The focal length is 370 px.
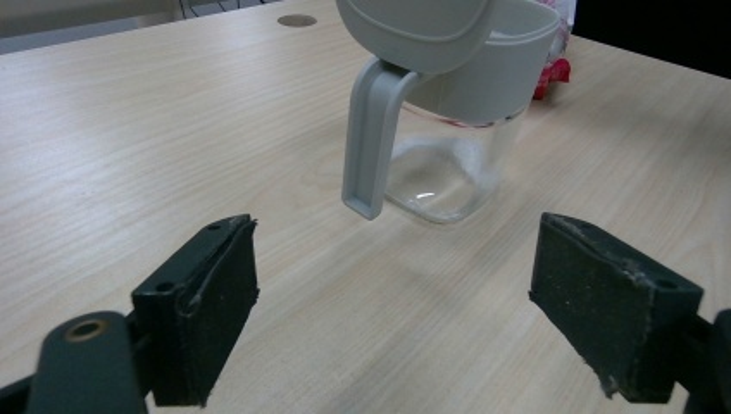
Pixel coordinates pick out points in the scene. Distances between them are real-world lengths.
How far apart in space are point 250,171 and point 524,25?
0.174 meters

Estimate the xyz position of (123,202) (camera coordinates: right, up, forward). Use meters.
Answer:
(-0.134, 0.002, 0.206)

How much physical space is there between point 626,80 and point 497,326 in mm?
371

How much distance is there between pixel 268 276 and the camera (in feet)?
0.566

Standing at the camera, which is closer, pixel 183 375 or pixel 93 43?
pixel 183 375

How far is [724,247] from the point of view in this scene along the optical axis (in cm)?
21.1

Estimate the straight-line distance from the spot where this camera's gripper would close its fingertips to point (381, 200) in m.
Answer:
0.066

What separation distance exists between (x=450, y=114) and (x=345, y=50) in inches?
10.53

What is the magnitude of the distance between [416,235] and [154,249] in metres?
0.134

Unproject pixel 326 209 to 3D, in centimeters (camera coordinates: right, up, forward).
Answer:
(-2.1, -0.2, 21.1)

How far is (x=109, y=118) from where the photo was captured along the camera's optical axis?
266mm

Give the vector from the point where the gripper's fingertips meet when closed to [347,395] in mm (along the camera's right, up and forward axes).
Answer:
(-17, -62, 22)

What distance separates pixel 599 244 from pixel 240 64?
35.1cm

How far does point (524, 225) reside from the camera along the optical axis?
210 millimetres

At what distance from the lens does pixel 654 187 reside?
0.822 ft

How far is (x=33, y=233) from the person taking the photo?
0.607 feet

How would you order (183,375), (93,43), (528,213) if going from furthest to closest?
(93,43) > (528,213) > (183,375)

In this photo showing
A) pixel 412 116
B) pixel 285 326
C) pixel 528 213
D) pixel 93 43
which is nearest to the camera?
pixel 285 326

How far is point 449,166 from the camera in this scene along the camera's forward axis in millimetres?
195

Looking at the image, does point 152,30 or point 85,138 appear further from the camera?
point 152,30

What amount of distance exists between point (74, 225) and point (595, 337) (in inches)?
9.02

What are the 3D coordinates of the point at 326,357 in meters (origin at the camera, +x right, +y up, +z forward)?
(-0.014, -0.059, 0.145)

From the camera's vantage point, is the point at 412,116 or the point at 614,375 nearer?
the point at 614,375

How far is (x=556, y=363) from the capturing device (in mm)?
149

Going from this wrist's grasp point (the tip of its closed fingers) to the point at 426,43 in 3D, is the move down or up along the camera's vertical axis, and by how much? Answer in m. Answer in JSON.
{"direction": "up", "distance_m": 0.066}

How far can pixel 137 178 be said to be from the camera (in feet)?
0.727

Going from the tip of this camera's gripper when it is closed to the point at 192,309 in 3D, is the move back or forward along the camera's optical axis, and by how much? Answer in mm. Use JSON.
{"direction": "back", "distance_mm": 47}
